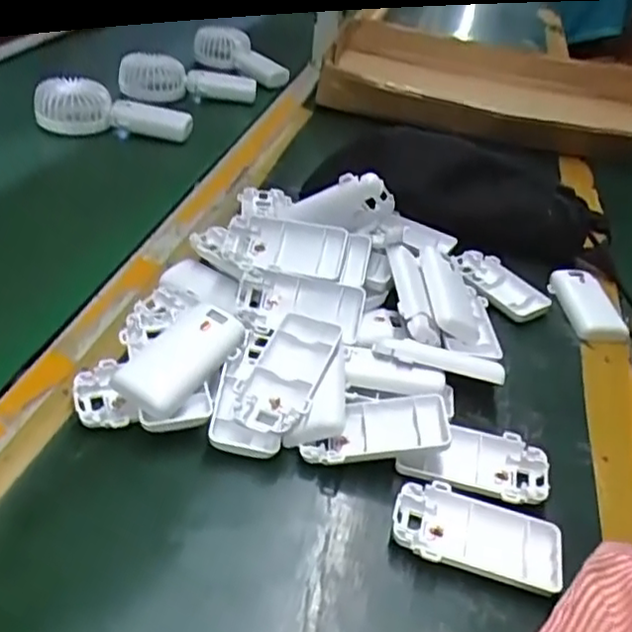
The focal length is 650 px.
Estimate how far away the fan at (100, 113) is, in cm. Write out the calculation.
Edges: (33, 106), (191, 116)
Actual size ≈ 19.5 cm
Size in the image = √((191 - 33)² + (116 - 106)²) = 158 px
Distance = focal length × actual size / size in the image = 650 × 19.5 / 158 = 80.2 cm
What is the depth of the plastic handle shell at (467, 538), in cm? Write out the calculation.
Edges: (393, 509), (562, 559)
Actual size ≈ 10.0 cm
Size in the image = √((562 - 393)² + (559 - 509)²) = 176 px
Distance = focal length × actual size / size in the image = 650 × 10.0 / 176 = 36.9 cm
